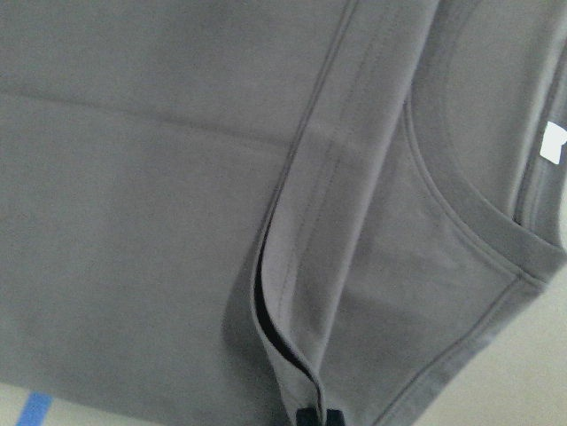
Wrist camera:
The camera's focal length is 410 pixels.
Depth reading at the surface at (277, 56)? 7.8 in
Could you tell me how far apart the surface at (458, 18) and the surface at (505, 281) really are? 5.4 in
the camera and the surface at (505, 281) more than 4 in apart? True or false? true
